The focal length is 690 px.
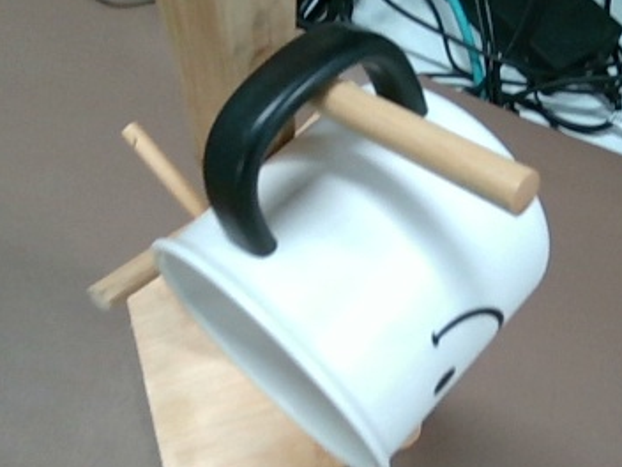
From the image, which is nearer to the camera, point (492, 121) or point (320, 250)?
point (320, 250)

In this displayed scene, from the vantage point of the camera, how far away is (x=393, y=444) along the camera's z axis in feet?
0.60

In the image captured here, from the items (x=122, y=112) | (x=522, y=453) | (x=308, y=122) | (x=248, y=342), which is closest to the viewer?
(x=308, y=122)

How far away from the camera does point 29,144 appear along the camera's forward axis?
1.730ft

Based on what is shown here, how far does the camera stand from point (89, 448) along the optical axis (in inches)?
16.89

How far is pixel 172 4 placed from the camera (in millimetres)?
168

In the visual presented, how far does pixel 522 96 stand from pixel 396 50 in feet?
1.39

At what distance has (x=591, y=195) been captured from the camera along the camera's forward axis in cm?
51.5

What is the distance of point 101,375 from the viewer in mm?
450

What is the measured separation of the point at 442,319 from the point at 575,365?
0.32 metres

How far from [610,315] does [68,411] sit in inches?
14.67

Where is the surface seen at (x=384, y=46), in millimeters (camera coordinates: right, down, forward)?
(18, -44, 165)

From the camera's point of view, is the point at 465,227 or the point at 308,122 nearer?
the point at 465,227

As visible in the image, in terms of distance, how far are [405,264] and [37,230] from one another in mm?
386

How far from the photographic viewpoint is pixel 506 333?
46.5cm

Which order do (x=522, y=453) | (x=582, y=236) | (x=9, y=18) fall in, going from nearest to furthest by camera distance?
1. (x=522, y=453)
2. (x=582, y=236)
3. (x=9, y=18)

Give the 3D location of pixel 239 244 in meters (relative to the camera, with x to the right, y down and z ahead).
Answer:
(-0.017, 0.003, 0.172)

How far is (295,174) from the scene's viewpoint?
7.37 inches

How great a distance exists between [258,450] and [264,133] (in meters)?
0.31

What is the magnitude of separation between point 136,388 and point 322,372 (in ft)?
1.02

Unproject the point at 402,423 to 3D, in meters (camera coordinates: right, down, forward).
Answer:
(0.024, 0.051, 0.180)

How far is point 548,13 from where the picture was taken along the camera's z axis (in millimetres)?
566

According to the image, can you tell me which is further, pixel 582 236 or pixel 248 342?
pixel 582 236
